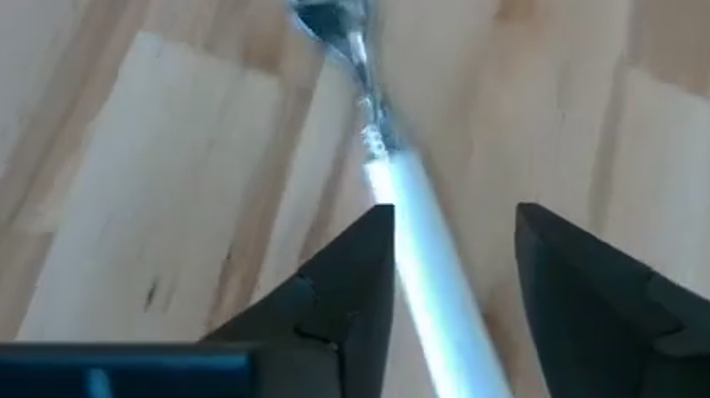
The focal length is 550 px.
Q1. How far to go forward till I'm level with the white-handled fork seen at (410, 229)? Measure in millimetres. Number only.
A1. 27

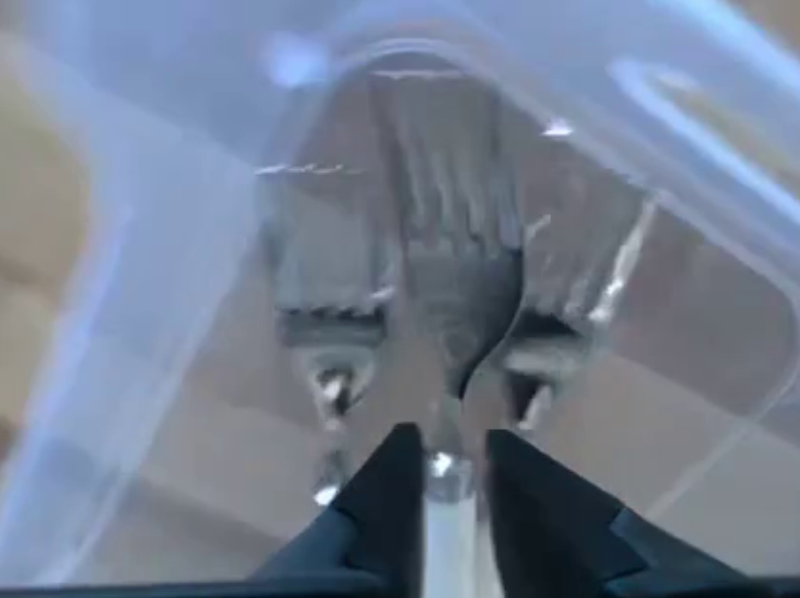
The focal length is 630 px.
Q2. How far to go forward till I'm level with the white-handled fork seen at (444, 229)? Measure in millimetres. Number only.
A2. 28

